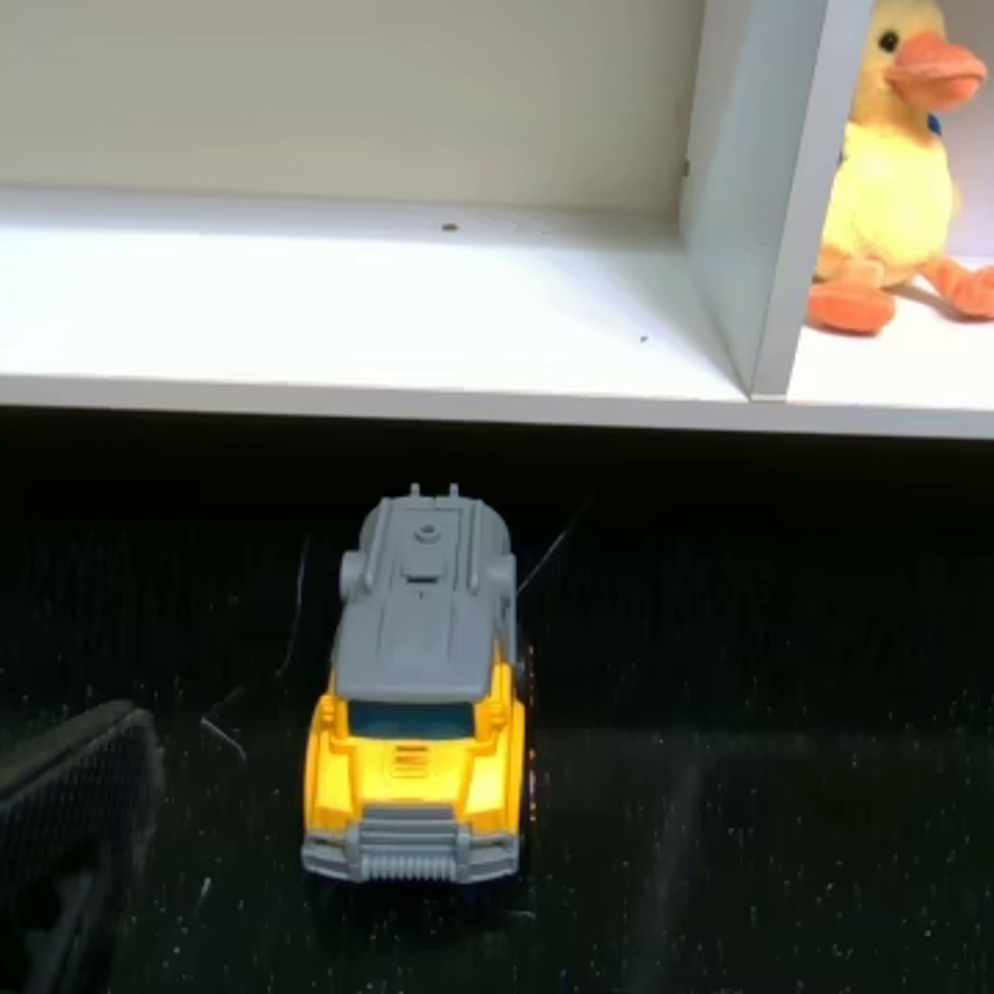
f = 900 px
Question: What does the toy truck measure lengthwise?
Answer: 4.1 in

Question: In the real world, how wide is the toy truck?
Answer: 2.0 in

